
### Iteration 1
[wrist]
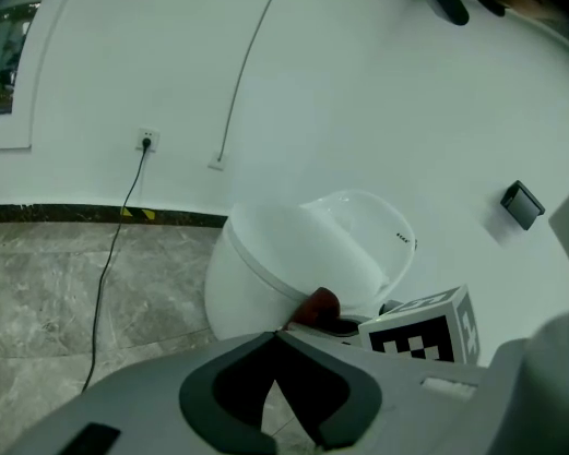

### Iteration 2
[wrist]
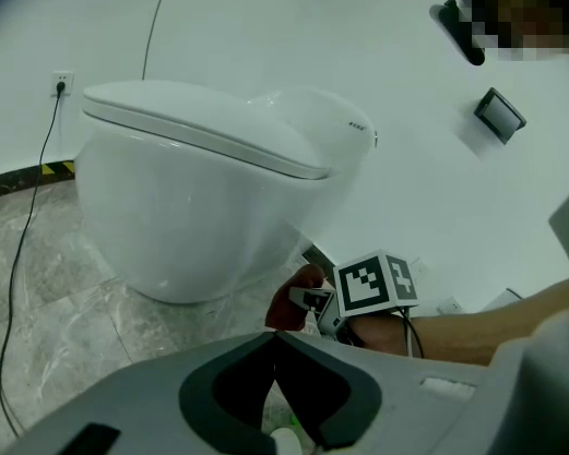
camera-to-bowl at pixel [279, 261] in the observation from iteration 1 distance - 25.2 cm
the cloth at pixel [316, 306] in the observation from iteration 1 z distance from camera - 19.7 cm
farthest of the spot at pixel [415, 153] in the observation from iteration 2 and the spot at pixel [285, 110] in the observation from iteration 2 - The spot at pixel [415, 153] in the observation from iteration 2
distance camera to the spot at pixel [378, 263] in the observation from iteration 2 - 16.6 cm
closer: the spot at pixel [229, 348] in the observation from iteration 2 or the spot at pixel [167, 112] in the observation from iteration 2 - The spot at pixel [229, 348] in the observation from iteration 2
